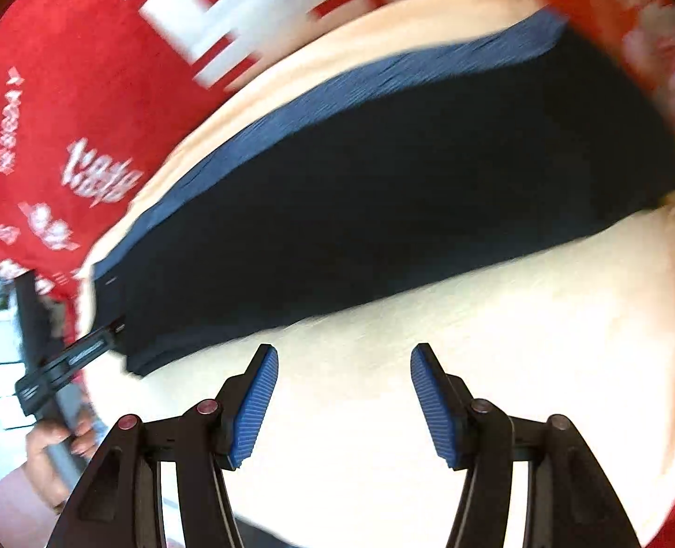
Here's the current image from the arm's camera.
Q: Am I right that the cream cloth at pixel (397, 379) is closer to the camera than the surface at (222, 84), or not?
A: yes
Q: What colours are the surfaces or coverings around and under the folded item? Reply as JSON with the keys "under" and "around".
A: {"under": "cream", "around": "red with white markings"}
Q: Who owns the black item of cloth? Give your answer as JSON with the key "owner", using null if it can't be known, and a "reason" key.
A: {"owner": null, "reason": "The photo doesn't show who owns it."}
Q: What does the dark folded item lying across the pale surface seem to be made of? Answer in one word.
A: Fabric
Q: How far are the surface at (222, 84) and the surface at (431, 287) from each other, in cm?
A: 26.4 cm
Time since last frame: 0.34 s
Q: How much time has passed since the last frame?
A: 0.34 s have passed since the last frame.
